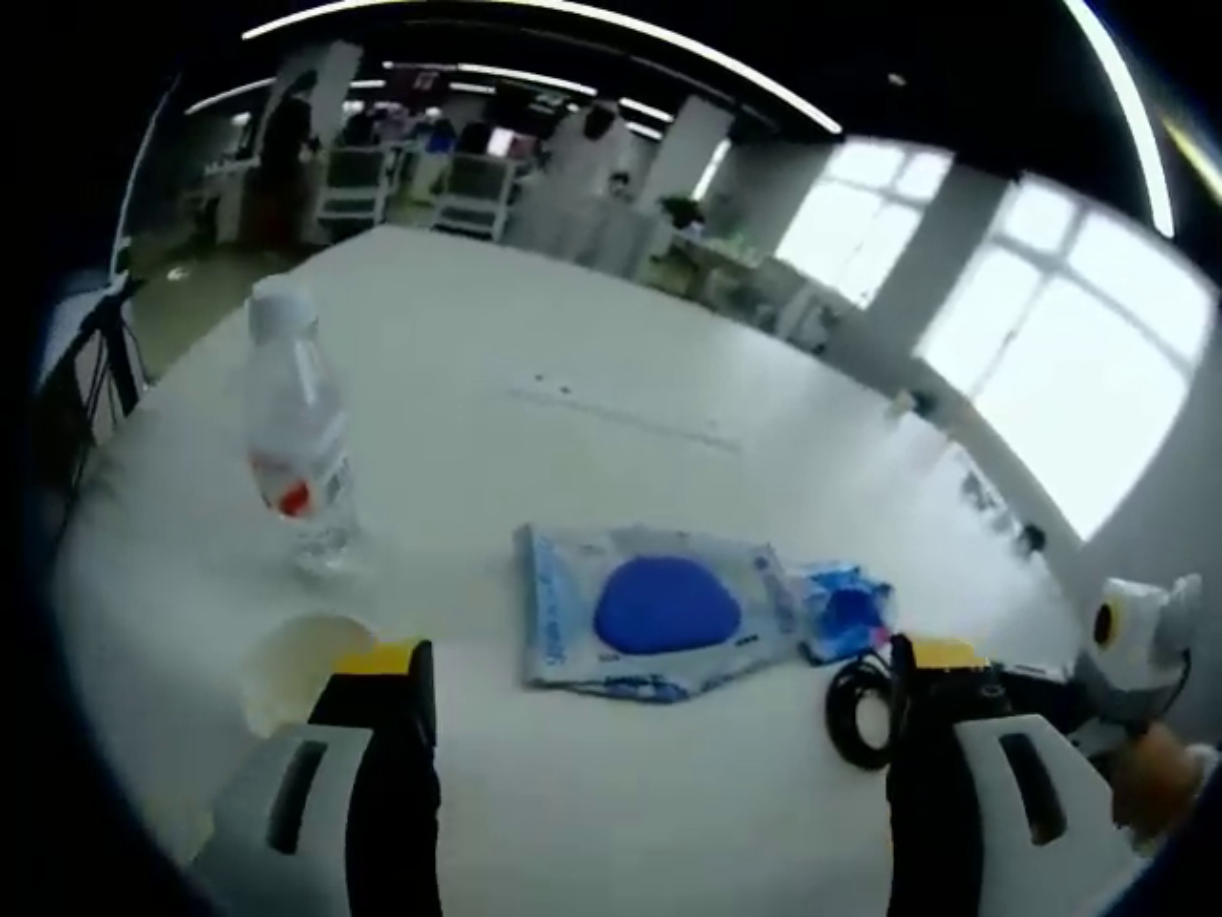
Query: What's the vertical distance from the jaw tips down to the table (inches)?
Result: About 5.2in
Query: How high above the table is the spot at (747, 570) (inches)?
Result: About 1.0in
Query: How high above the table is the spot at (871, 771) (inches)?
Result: About 0.0in
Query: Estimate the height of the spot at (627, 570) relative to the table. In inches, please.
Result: About 0.6in
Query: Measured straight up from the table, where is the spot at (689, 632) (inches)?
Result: About 0.6in
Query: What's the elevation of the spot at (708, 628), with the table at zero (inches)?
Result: About 0.7in
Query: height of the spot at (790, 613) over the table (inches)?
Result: About 1.1in
